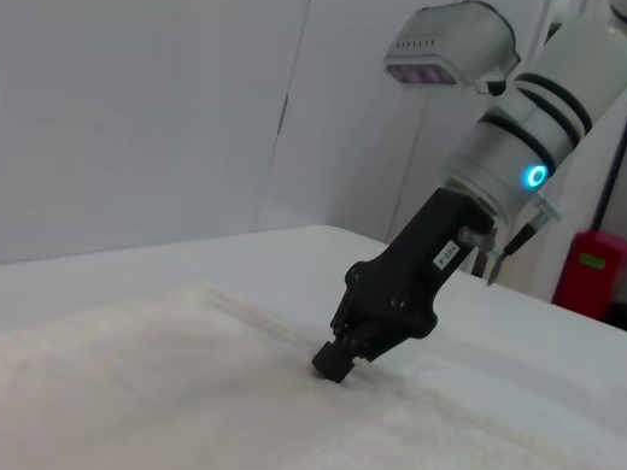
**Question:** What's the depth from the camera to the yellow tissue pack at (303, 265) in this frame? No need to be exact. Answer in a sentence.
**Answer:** This image doesn't seem to have a yellow tissue pack in it.

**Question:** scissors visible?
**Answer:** No

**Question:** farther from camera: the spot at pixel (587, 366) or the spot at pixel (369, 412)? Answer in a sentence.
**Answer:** The spot at pixel (587, 366) is deeper.

